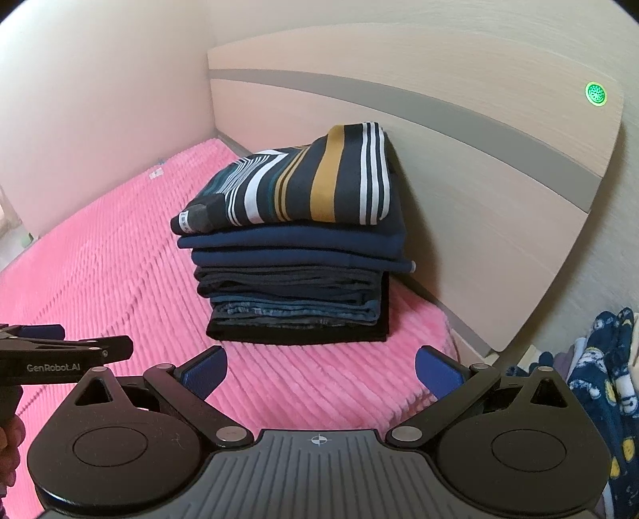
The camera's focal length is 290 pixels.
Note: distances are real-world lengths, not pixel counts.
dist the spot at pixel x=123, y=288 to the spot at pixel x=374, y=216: 733 millimeters
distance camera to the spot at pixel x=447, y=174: 421 millimeters
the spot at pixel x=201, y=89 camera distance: 1124 millimeters
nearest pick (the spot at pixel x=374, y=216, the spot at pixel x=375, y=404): the spot at pixel x=374, y=216
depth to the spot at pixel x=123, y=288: 732 millimeters
